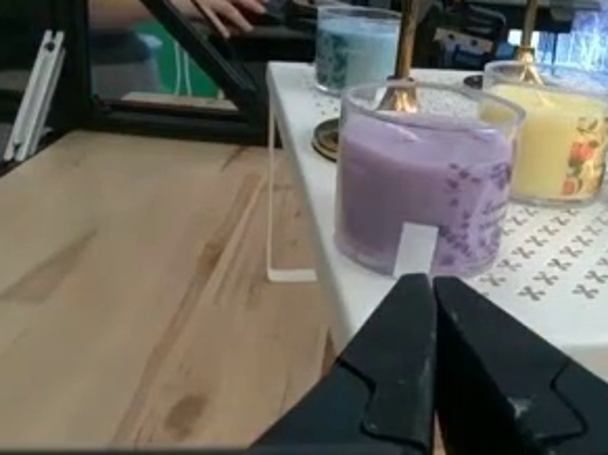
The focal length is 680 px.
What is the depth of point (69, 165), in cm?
65.3
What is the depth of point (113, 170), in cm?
65.8
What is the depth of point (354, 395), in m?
0.07
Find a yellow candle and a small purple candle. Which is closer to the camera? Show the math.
Yellow candle: at (569, 120), depth ≈ 23.2 cm
Small purple candle: at (427, 161), depth ≈ 17.2 cm
Comparison: 17.2 < 23.2
Closer: small purple candle
